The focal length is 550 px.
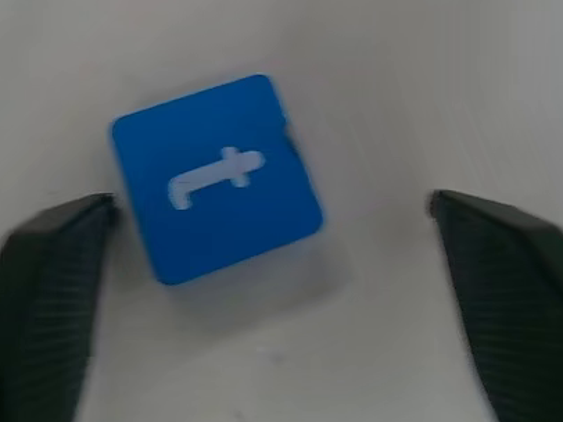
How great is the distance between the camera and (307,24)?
11.9 cm

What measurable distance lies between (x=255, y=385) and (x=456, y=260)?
0.136 feet

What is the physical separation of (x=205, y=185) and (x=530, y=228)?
5.3 centimetres

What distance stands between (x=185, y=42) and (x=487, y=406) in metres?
0.089

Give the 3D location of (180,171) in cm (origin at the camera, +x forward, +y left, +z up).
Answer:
(9.8, 1.8, 0.7)

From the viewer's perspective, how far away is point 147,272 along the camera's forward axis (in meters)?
0.105

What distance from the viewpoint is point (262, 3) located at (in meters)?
0.119

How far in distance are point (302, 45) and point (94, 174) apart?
0.171 ft

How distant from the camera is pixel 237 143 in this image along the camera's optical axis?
3.95 inches

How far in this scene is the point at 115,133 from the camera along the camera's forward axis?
0.099 m

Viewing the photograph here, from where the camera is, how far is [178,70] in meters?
0.115

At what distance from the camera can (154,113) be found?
100 millimetres

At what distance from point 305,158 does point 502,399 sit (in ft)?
0.183

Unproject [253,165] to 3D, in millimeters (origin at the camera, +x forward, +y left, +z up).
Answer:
(100, 5, 8)

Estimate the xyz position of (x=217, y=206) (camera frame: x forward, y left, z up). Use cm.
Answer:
(9.8, 1.2, 0.1)

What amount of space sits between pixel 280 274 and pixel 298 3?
0.196ft

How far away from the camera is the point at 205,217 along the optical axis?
9.7 centimetres

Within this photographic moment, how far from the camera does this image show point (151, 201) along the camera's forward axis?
0.097m
